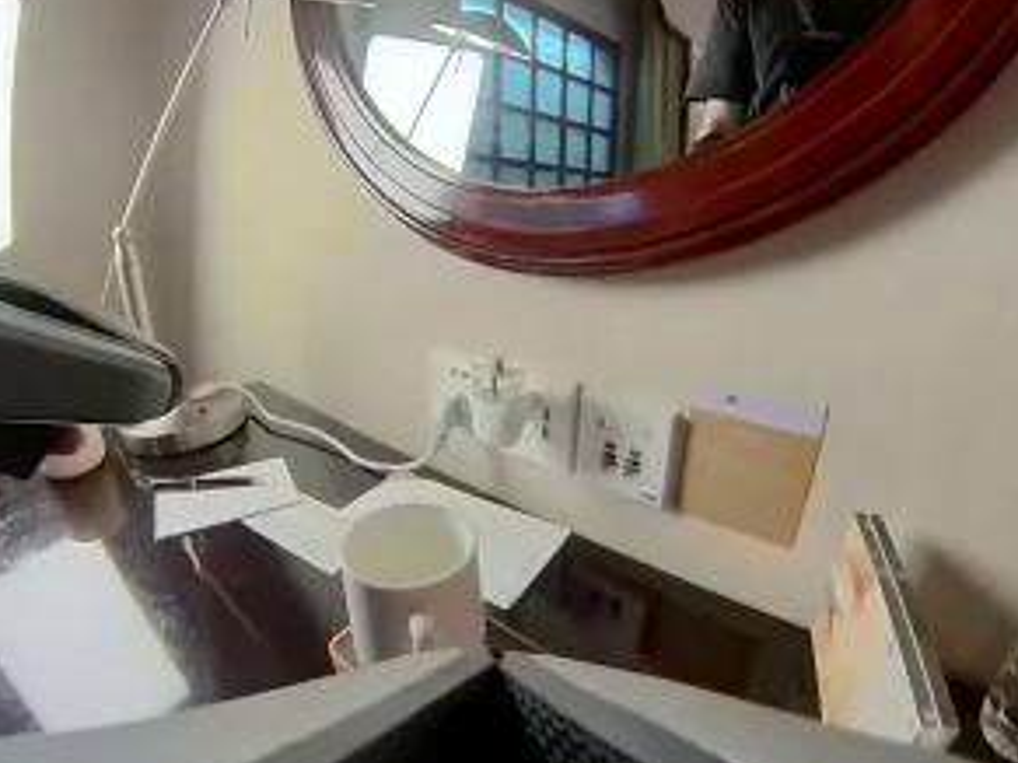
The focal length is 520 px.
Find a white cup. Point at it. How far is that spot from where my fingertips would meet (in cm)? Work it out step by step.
Where the fingertips would meet: pixel (468, 623), depth ≈ 10.7 cm
White cup: pixel (411, 558), depth ≈ 30.8 cm
Ahead = object depth - fingertip depth = 30.8 - 10.7 = 20.1 cm
Right of the fingertips ≈ -4.8 cm
Down from the fingertips ≈ 5.8 cm
Straight-line distance = √(ahead² + right² + down²) = √(20.1² + (-4.8)² + 5.8²) = 21.5 cm
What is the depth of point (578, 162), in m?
0.388
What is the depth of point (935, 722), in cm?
15.9
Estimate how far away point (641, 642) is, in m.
0.356
